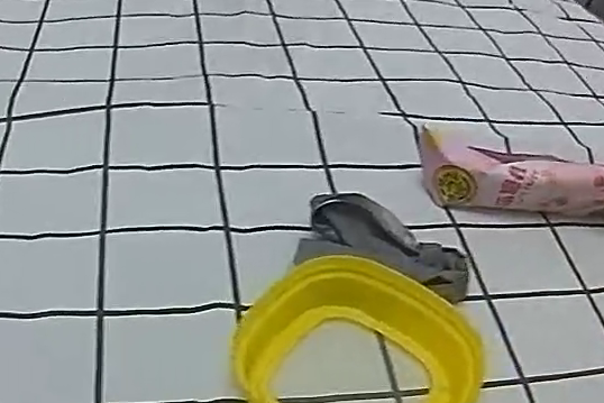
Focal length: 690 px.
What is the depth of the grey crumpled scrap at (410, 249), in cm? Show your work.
True span ≈ 6.0 cm
Opposite edges: (309, 225), (468, 263)
Apparent span = √((468 − 309)² + (263 − 225)²) = 163 px
Depth = focal length × true span / apparent span = 690 × 6.0 / 163 = 25.4 cm
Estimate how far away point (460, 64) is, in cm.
37.1
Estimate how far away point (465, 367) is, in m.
0.21
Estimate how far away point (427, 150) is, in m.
0.27
